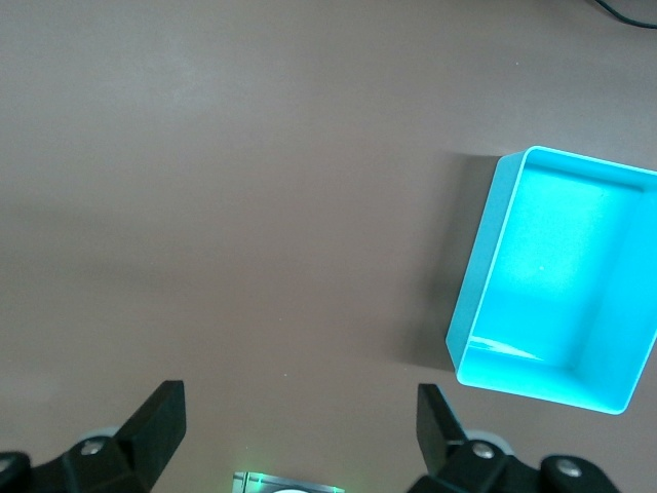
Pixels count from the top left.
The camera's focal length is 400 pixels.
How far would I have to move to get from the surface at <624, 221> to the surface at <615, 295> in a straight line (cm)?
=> Approx. 11.0 centimetres
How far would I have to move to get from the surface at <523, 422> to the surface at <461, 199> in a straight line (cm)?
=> Approx. 39.0 centimetres
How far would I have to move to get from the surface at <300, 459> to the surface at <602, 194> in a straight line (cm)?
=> Approx. 63.7 centimetres
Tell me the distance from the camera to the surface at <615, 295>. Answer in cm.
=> Approx. 57.8 centimetres
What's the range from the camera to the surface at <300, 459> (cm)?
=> Approx. 67.7 centimetres
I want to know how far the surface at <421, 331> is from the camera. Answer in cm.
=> Approx. 62.6 centimetres
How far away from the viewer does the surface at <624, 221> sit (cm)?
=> Approx. 58.2 centimetres
